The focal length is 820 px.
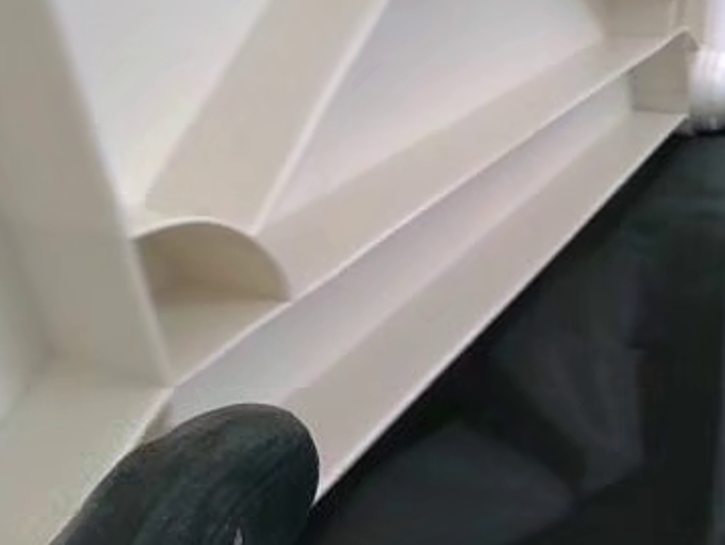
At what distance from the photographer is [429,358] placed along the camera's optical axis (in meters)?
0.278

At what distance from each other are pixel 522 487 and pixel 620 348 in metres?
0.088

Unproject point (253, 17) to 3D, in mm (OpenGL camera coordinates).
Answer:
(-25, 61, -206)

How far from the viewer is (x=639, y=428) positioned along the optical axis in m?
0.254

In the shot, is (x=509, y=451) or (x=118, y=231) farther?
(x=509, y=451)

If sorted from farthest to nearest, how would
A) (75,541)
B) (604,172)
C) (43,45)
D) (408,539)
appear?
(604,172) → (408,539) → (43,45) → (75,541)

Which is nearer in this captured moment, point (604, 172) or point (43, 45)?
point (43, 45)

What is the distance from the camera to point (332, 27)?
194 millimetres

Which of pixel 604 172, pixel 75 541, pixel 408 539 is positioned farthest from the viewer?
pixel 604 172

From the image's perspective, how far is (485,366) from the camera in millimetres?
302

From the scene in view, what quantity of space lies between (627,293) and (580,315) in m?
0.028

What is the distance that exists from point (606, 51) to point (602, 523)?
276 mm

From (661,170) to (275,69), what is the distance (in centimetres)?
34.0

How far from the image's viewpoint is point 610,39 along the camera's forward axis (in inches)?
17.05

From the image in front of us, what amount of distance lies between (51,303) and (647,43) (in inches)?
14.80

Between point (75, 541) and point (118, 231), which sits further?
point (118, 231)

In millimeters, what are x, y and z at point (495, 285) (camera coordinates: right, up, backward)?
(54, -5, -325)

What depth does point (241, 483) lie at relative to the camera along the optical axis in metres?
0.080

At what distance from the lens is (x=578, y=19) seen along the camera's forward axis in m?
0.397

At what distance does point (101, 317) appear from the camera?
0.157 meters

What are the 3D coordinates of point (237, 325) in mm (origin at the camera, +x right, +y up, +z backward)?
(-26, -11, -177)

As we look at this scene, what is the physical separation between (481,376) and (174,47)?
0.527 ft

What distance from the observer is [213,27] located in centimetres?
19.8
